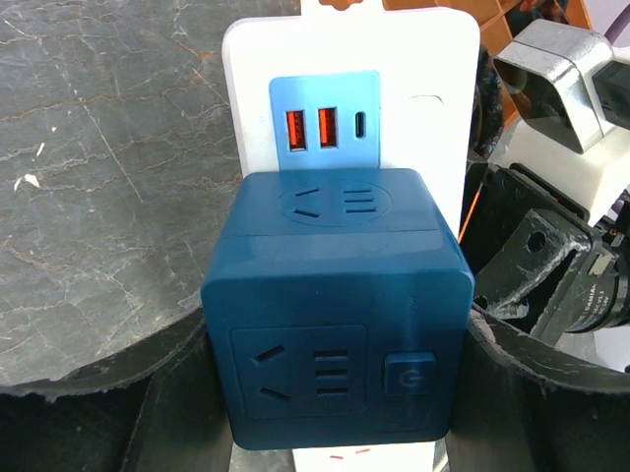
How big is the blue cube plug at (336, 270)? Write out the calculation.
Physical size ≈ 7.9 cm
Edges: (331, 170), (345, 444)
Apparent size = √((345 - 331)² + (444 - 170)²) = 274 px
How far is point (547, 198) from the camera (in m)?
0.169
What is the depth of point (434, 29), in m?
0.122
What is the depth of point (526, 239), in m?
0.157
